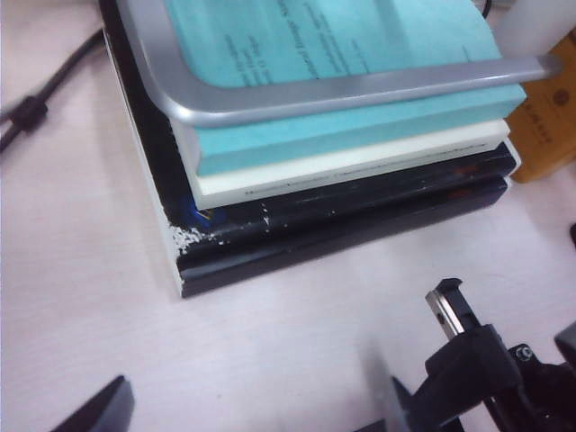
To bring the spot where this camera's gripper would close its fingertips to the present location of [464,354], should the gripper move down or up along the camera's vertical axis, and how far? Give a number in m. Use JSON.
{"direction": "down", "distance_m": 0.026}

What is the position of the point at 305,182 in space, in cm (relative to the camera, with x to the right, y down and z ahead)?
(0.6, -2.2, 25.8)

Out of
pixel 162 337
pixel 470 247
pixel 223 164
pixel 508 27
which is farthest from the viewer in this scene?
pixel 508 27

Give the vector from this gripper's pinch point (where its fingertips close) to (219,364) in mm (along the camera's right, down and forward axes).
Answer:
(-38, 53, 160)

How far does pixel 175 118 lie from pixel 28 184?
0.432 ft

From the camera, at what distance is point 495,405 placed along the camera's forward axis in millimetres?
197

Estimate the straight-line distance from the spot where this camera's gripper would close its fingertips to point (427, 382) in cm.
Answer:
13.7

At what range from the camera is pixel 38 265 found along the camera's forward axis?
0.815ft

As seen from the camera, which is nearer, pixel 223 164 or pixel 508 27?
pixel 223 164

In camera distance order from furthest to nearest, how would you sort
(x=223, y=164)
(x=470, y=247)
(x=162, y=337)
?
(x=470, y=247)
(x=162, y=337)
(x=223, y=164)

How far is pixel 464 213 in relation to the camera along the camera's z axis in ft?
1.174

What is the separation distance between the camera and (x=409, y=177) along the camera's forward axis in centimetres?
29.8

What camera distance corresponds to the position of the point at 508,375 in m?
0.182

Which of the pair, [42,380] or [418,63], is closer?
[42,380]

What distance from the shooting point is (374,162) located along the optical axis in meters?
0.272

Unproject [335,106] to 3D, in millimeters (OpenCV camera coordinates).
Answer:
(23, -64, 237)

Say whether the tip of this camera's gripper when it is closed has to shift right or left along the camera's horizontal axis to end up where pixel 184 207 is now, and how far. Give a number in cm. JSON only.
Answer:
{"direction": "left", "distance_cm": 5.5}

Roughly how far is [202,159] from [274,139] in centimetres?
4.1

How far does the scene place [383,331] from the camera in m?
0.295

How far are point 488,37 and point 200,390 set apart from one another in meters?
0.322

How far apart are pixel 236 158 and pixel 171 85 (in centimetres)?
4.9

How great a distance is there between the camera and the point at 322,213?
0.881ft

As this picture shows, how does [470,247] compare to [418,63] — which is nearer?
[418,63]

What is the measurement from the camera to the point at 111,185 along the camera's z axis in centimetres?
28.2

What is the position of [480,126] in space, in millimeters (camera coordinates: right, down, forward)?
(138, -68, 306)

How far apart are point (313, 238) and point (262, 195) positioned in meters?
0.050

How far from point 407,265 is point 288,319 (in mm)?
109
